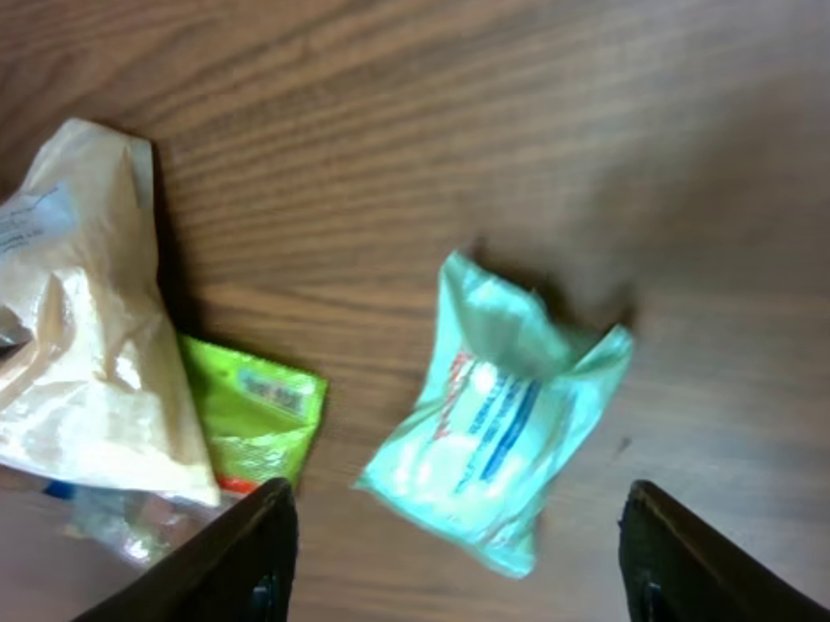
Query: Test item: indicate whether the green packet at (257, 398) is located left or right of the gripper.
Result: left
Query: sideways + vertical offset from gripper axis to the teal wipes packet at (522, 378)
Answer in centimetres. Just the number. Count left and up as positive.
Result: (-2.3, -3.9)
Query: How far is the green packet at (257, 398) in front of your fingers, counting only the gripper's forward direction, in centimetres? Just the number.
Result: 17.1
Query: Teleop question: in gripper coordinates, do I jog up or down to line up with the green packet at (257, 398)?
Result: down
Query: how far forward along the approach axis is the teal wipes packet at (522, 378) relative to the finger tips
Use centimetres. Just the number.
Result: 10.3
